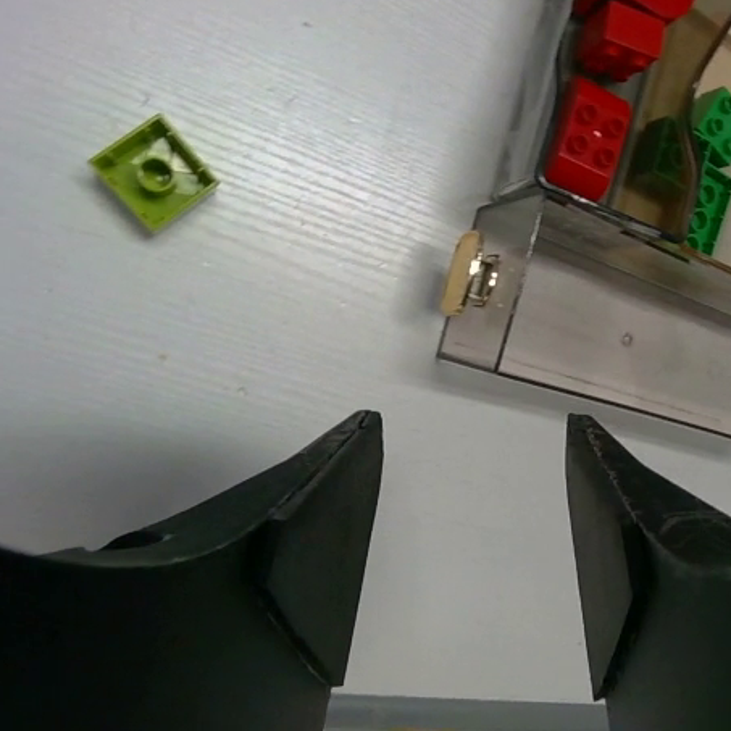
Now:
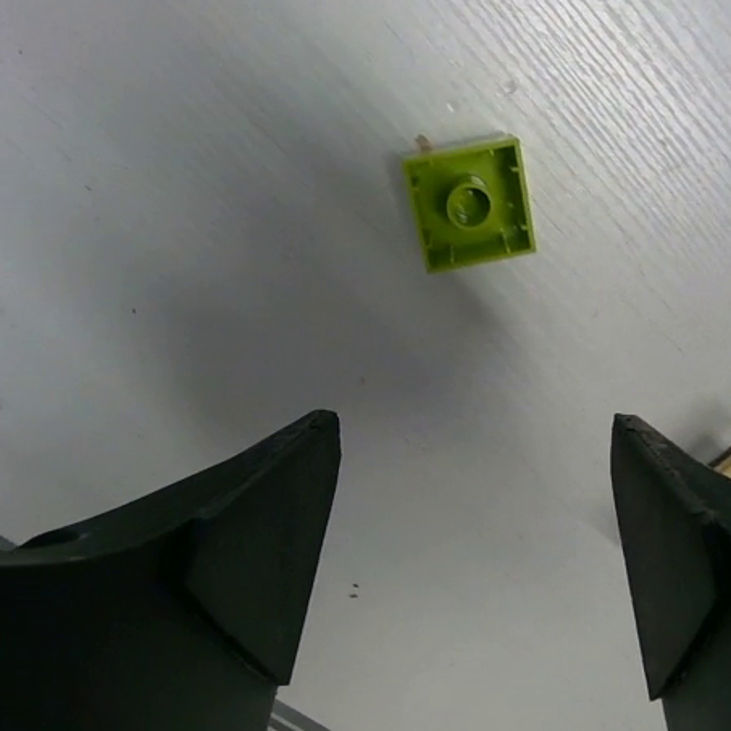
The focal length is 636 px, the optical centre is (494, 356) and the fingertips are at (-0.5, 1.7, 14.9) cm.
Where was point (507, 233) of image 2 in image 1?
[192, 189]
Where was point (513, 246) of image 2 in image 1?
[202, 189]
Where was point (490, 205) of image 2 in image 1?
[168, 168]
